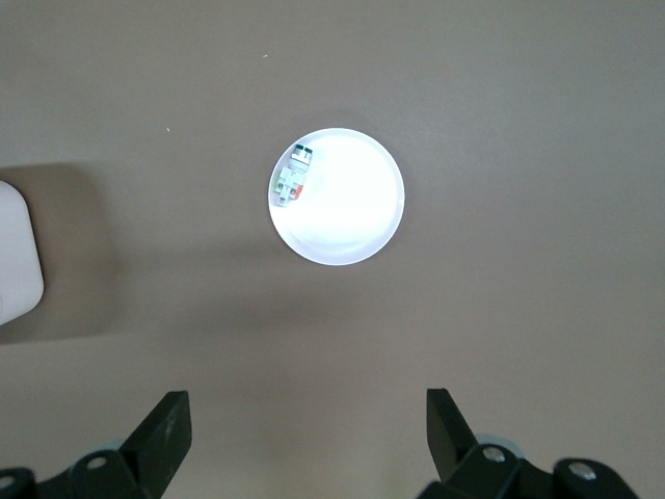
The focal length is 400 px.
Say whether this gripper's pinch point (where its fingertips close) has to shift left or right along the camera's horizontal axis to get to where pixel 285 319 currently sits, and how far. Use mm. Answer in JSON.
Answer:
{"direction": "left", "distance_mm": 62}

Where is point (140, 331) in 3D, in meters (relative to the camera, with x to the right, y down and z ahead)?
(-0.292, 0.120, 0.602)

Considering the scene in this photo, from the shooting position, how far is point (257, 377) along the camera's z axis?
1.995 feet

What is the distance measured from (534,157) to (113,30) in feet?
1.961

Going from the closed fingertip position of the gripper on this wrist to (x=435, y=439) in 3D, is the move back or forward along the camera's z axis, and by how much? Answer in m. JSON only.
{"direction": "back", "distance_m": 0.026}

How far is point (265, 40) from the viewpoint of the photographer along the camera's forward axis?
535 millimetres

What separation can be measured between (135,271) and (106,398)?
0.694 feet

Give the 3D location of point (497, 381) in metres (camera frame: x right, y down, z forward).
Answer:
(0.242, 0.194, 0.597)

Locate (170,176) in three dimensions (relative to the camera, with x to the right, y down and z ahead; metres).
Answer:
(-0.232, -0.106, 0.566)

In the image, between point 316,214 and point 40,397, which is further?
point 40,397

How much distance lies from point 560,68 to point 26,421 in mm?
945

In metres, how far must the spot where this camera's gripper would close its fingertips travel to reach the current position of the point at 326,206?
0.418

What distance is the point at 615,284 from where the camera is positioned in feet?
1.869

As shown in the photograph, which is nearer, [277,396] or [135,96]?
[135,96]

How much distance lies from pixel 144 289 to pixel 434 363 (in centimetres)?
44.3

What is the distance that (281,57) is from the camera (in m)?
0.538

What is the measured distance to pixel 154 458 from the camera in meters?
0.119

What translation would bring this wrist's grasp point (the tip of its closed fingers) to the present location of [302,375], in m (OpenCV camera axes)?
(-0.037, 0.128, 0.441)

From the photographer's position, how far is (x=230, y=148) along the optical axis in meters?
0.558

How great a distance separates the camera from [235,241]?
57.8 centimetres

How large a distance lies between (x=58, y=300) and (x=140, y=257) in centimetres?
14.7

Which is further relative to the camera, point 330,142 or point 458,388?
point 458,388

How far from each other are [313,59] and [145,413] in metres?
0.580

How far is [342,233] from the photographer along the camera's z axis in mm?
569

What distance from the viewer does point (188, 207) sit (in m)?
0.572
